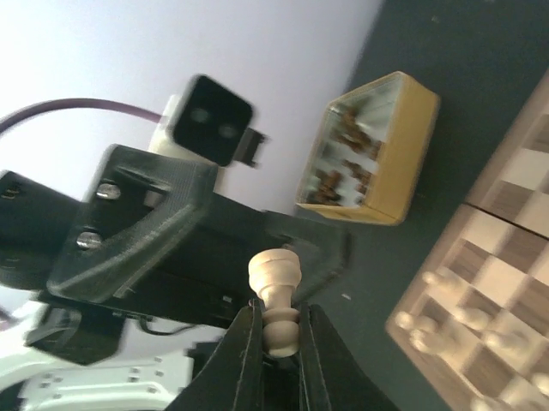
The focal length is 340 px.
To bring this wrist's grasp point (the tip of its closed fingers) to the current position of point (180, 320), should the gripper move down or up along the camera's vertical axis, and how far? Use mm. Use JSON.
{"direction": "down", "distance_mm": 20}

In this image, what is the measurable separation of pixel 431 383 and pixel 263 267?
25.2 centimetres

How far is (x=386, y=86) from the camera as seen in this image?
45.4cm

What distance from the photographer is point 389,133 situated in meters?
0.387

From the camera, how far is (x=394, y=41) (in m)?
0.558

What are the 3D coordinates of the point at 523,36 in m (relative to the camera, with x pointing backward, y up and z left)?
(-0.338, 0.173, -0.257)

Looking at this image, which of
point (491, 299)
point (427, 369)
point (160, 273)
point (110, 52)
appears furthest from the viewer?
point (110, 52)

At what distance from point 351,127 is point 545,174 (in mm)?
318

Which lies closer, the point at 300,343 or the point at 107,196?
the point at 300,343

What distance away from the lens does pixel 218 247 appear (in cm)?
17.5

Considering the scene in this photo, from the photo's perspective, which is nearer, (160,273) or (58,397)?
(160,273)

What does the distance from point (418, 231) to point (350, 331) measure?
14.7 cm

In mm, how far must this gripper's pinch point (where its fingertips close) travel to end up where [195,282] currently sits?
80

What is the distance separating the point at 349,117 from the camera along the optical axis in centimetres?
55.8

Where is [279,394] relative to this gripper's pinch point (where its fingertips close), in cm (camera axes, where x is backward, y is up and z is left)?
(-32.0, -20.1, -0.7)

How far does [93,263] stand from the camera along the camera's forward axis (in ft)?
0.392

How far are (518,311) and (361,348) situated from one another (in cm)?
18.7

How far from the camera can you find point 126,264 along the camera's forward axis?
0.114 meters

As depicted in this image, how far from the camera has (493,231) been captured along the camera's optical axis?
10.58 inches

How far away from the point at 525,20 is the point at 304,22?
0.428 meters

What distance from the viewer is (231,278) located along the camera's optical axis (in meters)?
0.176

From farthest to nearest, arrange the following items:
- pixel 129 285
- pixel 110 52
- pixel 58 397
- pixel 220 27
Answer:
1. pixel 220 27
2. pixel 110 52
3. pixel 58 397
4. pixel 129 285

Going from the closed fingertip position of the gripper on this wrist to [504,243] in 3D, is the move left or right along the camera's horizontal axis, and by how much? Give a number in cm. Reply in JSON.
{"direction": "right", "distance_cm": 17.9}

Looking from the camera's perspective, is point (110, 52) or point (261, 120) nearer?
point (110, 52)

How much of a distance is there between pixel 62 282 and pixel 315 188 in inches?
18.08

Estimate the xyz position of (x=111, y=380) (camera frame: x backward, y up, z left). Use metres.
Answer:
(-0.385, -0.202, 0.186)

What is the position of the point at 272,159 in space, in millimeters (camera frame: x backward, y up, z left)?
(-706, 98, -3)
